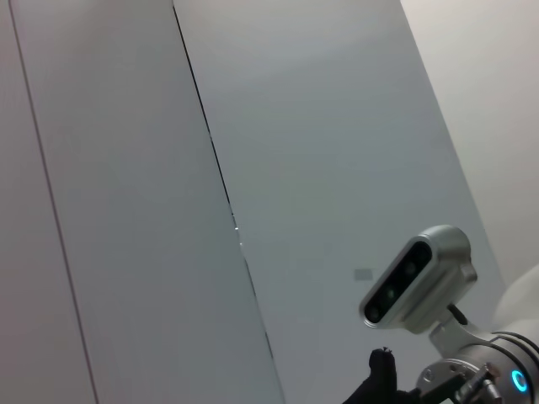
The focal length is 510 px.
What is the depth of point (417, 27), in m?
1.54
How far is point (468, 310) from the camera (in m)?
0.83
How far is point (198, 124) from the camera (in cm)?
99.1
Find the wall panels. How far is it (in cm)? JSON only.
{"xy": [321, 169], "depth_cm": 93.4}
